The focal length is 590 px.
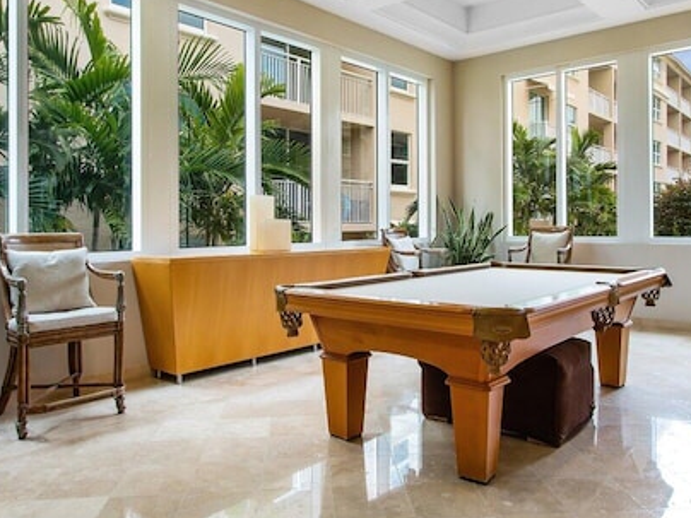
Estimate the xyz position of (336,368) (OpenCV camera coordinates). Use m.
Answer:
(-0.05, 0.56, 3.05)

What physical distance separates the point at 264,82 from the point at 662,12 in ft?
13.7

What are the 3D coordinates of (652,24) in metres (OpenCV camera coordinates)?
(3.27, -2.50, 6.05)

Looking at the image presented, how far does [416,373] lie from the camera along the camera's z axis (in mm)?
4488

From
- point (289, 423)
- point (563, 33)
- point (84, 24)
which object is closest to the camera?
point (289, 423)

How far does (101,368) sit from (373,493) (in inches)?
99.0

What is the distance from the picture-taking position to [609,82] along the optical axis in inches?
257

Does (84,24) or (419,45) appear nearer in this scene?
(84,24)

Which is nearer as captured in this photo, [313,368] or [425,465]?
[425,465]

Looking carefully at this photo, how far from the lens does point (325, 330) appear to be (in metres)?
3.02

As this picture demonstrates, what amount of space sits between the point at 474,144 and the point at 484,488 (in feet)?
18.9

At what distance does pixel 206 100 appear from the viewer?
5.05 meters

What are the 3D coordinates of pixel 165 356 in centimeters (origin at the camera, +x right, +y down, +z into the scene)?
(-130, 70, 431)

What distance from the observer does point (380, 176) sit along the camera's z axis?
6.83m

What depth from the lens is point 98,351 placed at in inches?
165

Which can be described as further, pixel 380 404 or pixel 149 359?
pixel 149 359

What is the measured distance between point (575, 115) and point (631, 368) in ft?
11.5

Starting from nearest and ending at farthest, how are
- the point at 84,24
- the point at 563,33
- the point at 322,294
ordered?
the point at 322,294
the point at 84,24
the point at 563,33

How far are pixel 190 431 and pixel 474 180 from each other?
17.8 feet

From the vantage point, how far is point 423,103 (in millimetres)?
7484

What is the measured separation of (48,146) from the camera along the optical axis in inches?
161

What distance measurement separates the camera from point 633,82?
623cm

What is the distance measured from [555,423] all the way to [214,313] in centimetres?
250
